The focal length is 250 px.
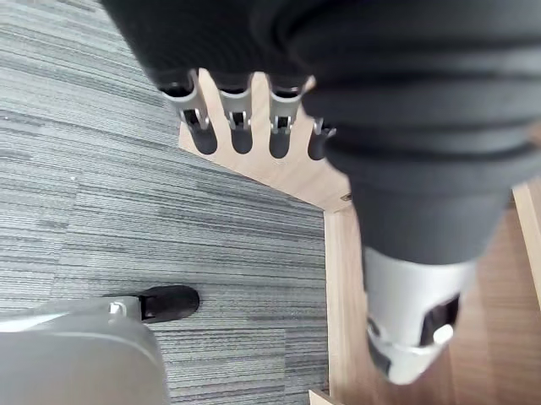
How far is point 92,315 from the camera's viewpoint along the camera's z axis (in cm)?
22.7

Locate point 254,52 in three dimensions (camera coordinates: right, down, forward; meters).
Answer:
(-0.005, -0.037, 0.061)

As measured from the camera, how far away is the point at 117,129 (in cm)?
58.1

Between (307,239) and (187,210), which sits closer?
(187,210)

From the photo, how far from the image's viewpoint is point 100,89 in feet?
1.936

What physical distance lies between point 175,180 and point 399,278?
61.0cm

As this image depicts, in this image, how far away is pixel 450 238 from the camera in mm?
46

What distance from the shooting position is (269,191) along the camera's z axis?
0.690 metres

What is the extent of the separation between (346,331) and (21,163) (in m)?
0.771

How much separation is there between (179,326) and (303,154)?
0.425 meters

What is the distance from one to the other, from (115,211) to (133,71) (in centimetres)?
36.1

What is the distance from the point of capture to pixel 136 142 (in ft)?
1.929

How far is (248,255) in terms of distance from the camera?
61.8 centimetres

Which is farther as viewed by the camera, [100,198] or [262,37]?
[100,198]

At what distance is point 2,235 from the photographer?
0.450m

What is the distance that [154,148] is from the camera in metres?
0.600

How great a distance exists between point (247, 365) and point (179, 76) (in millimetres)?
602

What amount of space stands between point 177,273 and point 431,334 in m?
0.560

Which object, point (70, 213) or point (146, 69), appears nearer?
point (146, 69)

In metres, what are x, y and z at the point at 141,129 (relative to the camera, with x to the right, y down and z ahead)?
(-0.317, -0.186, 0.601)

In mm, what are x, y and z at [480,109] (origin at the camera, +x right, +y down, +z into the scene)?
(30, -15, 38)

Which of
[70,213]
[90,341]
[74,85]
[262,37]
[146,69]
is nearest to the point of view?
[262,37]

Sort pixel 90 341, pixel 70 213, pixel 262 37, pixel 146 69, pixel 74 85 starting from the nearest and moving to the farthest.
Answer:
pixel 262 37, pixel 146 69, pixel 90 341, pixel 70 213, pixel 74 85
